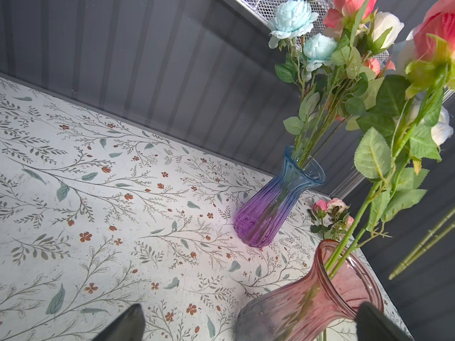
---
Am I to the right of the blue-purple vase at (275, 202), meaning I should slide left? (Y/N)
N
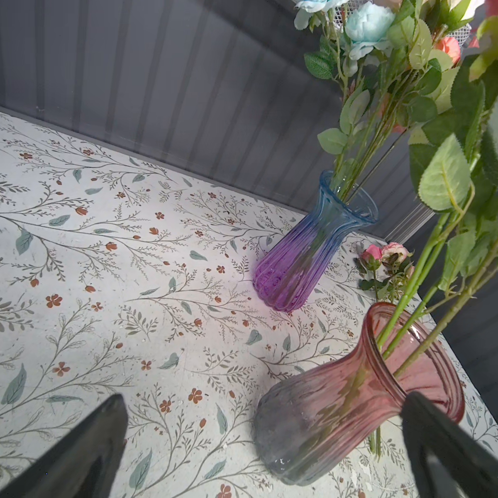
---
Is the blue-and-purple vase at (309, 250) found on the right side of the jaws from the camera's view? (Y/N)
Y
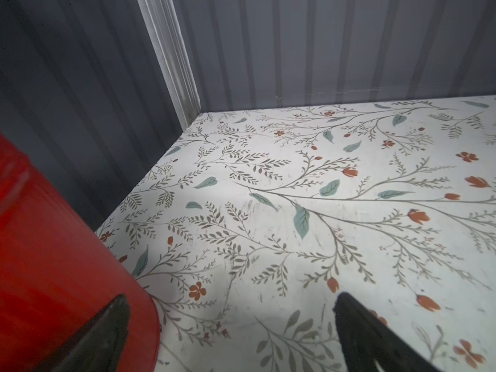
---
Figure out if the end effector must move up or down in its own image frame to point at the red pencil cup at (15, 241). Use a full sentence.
To face the red pencil cup at (15, 241) head-on, the arm should shift in its camera frame up.
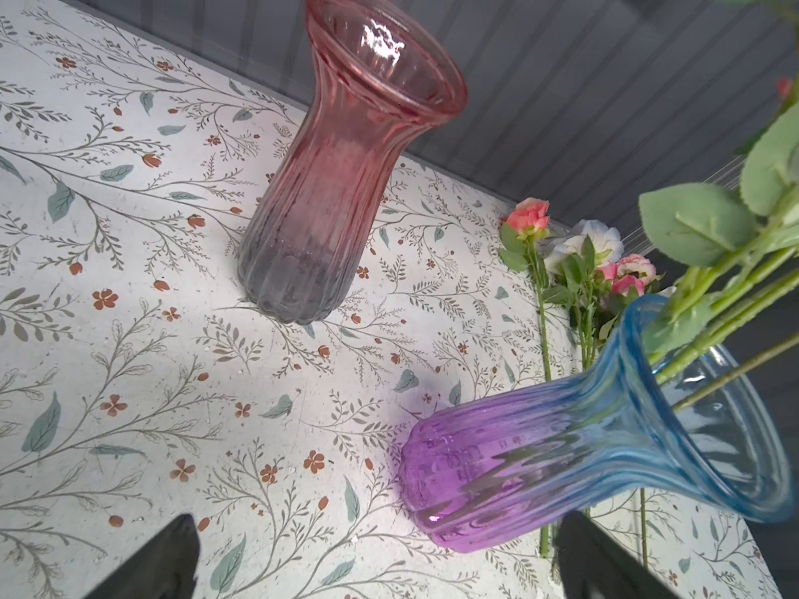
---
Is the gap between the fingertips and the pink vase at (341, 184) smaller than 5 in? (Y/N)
N
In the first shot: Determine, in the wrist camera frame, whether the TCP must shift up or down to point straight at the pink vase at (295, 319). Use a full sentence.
Seen from the hand camera, aiming at the pink vase at (295, 319) calls for a shift down.
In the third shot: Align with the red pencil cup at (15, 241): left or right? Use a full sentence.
Relative to my fingers, the red pencil cup at (15, 241) is on my left.
